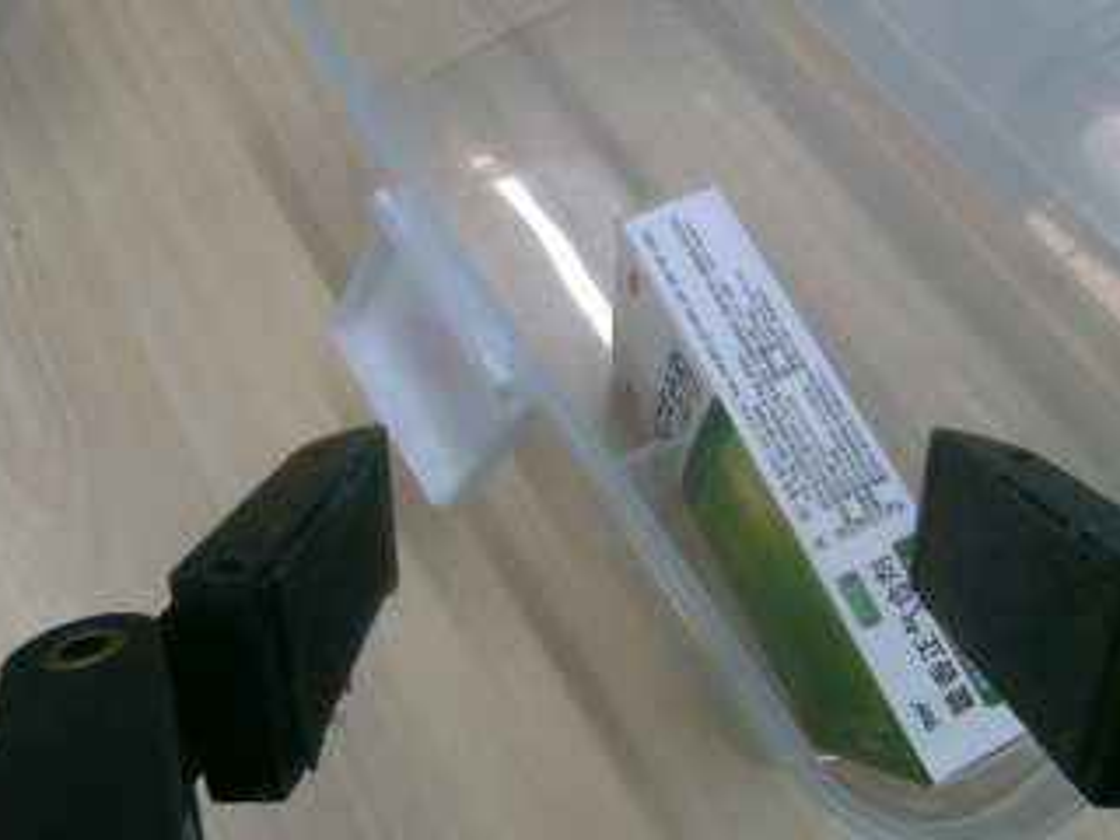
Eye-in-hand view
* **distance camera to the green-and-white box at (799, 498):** 16.0cm
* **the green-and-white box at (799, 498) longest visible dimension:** 13.5cm
